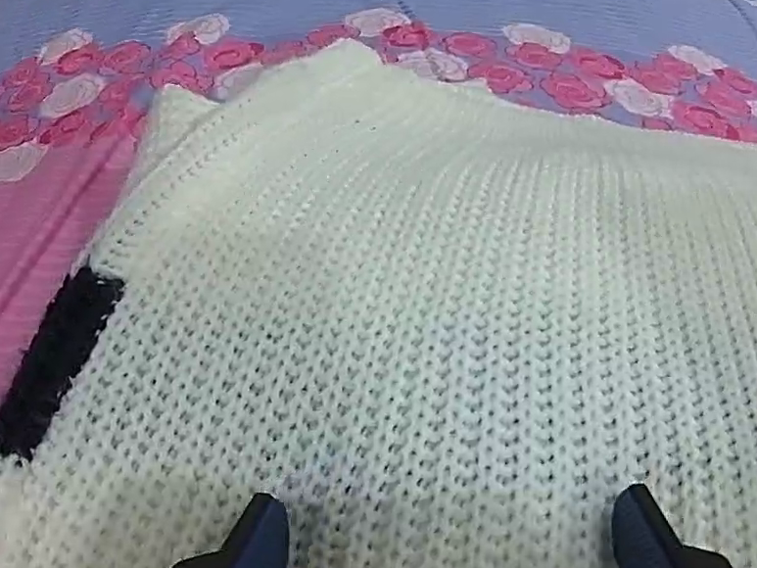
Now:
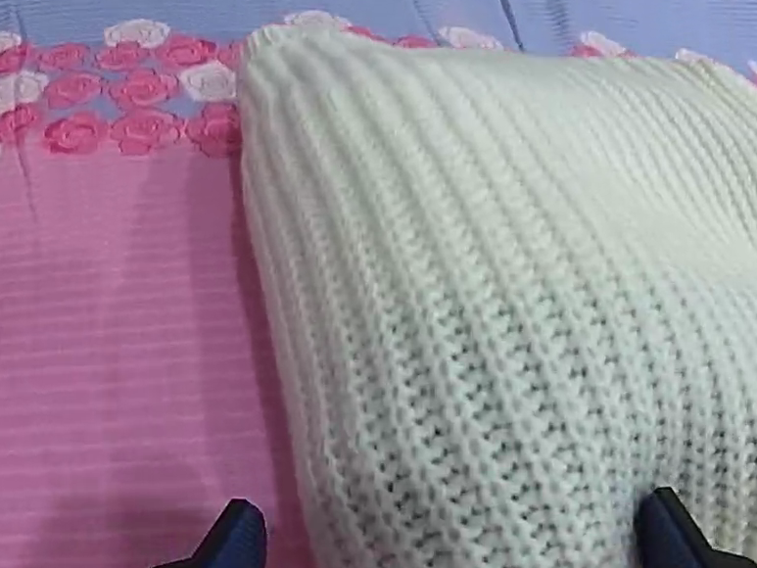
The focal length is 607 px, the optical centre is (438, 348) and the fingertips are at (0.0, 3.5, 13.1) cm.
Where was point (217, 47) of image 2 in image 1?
[625, 65]
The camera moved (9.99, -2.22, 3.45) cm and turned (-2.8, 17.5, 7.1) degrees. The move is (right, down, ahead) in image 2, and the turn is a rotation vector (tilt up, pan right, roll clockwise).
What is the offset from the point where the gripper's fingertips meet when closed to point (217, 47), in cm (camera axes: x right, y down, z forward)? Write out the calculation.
Match in image 1: (625, 65)
Lens distortion: too large to triangulate
Depth by eye ≈ 26.6 cm
Right of the camera ≈ -11.2 cm
Down from the camera ≈ -15.3 cm
Offset = (right, down, depth) - fingertips = (-11.2, -15.3, 26.6) - (0.0, 3.5, 13.1) = (-11.2, -18.8, 13.5) cm
Would the fingertips close on that exact spot? no
